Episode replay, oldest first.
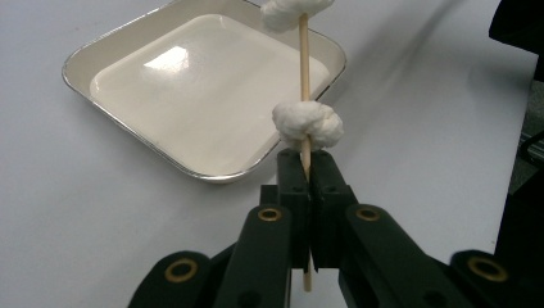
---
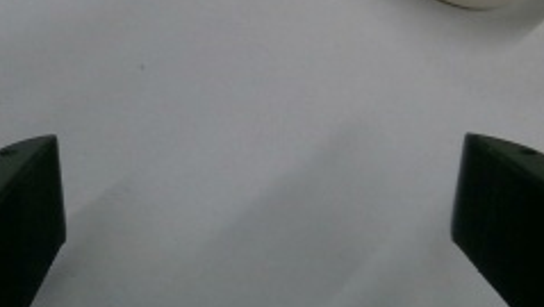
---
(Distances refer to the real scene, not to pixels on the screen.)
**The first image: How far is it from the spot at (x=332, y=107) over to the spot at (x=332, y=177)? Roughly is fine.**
Approximately 123 millimeters.

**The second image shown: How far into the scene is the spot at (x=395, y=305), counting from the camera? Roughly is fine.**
Looks like 119 millimeters.

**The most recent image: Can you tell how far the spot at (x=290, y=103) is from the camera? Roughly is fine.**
It's 138 millimeters away.

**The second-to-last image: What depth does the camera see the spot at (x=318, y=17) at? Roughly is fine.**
Its depth is about 265 millimeters.

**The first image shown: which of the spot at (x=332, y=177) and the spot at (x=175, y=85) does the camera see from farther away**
The spot at (x=175, y=85) sits farther back.

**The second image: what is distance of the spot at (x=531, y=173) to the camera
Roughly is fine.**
About 82 millimeters.

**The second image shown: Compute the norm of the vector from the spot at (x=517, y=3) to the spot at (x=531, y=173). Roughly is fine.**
Roughly 116 millimeters in a straight line.

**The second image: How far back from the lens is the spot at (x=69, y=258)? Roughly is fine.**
About 107 millimeters.

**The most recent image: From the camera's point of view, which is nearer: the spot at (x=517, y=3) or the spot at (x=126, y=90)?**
Should be the spot at (x=126, y=90).

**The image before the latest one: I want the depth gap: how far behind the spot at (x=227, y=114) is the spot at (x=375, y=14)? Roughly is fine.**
Depth difference is 92 millimeters.

